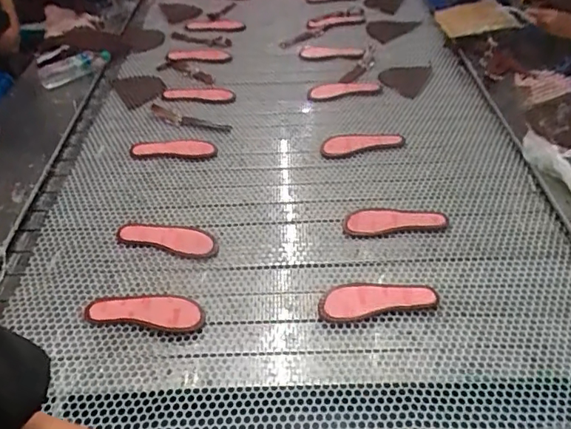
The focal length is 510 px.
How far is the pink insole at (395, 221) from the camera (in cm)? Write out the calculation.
Opposite edges: (343, 222), (448, 222)
Physical size ≈ 22.3 cm
Apparent size = 448 - 343 = 105 px
Depth = focal length * physical size / apparent size = 510 * 22.3 / 105 = 108.3 cm
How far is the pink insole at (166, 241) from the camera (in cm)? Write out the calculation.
Opposite edges: (116, 235), (217, 246)
Physical size ≈ 21.9 cm
Apparent size = sqrt((217 - 116)^2 + (246 - 235)^2) = 102 px
Depth = focal length * physical size / apparent size = 510 * 21.9 / 102 = 109.5 cm
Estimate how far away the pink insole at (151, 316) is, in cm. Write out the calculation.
Opposite edges: (85, 307), (204, 320)
Physical size ≈ 22.5 cm
Apparent size = sqrt((204 - 85)^2 + (320 - 307)^2) = 120 px
Depth = focal length * physical size / apparent size = 510 * 22.5 / 120 = 95.6 cm
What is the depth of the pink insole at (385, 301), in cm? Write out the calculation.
Opposite edges: (318, 309), (434, 290)
Physical size ≈ 22.3 cm
Apparent size = sqrt((434 - 318)^2 + (309 - 290)^2) = 118 px
Depth = focal length * physical size / apparent size = 510 * 22.3 / 118 = 96.4 cm
